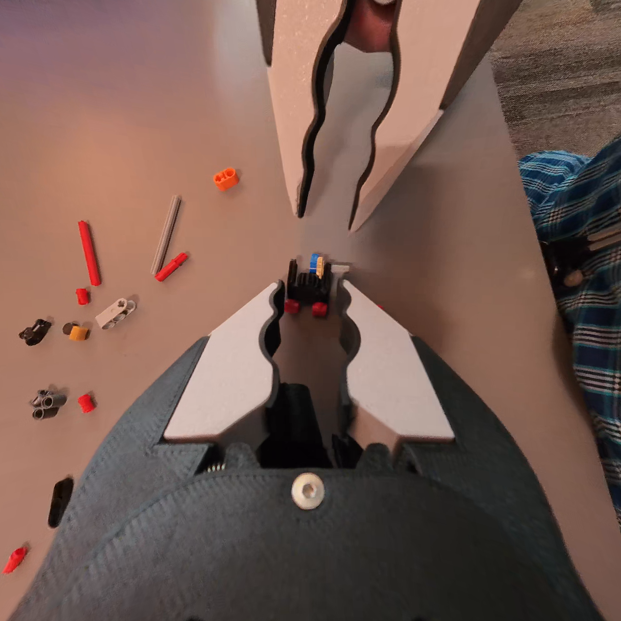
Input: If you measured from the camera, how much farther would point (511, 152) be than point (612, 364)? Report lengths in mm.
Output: 48
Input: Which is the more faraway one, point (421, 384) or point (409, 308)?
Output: point (409, 308)
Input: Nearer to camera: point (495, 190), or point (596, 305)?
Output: point (596, 305)
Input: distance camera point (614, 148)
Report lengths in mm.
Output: 133
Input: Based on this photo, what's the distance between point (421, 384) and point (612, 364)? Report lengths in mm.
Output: 111
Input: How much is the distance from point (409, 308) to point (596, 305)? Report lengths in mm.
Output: 83
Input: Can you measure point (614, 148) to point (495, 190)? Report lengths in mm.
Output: 50
